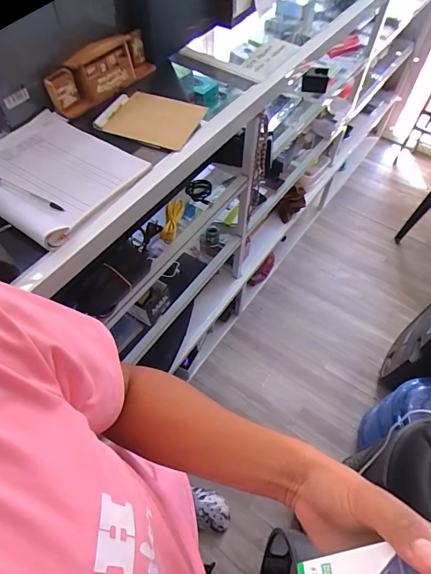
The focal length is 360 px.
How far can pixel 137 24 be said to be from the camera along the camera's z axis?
0.655 meters

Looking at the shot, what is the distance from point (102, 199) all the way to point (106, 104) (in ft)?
0.692

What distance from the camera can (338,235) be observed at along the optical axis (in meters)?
1.838

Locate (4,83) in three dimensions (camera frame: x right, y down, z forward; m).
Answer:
(-0.324, -0.313, 0.558)

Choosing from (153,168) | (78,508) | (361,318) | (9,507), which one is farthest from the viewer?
(361,318)

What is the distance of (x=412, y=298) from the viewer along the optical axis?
1683 mm

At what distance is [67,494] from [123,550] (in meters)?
0.050

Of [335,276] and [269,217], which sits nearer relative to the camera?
[269,217]

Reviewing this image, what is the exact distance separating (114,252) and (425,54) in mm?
1912

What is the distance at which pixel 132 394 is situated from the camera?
38.3 centimetres

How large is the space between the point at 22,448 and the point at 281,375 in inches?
52.83

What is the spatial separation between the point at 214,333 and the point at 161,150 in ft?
3.340

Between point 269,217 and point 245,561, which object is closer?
point 245,561

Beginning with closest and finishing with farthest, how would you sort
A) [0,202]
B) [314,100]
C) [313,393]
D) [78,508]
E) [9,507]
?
[9,507] < [78,508] < [0,202] < [314,100] < [313,393]

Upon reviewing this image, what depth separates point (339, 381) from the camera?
145.0cm

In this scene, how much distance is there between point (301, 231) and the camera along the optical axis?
1.782m

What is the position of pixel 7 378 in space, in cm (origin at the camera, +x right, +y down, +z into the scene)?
(-12.0, 5.3, 20.9)

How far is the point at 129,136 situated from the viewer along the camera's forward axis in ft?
2.031

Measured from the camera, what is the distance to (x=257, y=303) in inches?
64.99

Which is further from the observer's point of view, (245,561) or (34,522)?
(245,561)

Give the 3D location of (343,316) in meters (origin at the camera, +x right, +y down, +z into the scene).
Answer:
(0.581, 0.135, 1.645)

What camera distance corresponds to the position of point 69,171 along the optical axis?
0.569 metres

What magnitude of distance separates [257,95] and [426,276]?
143.3cm
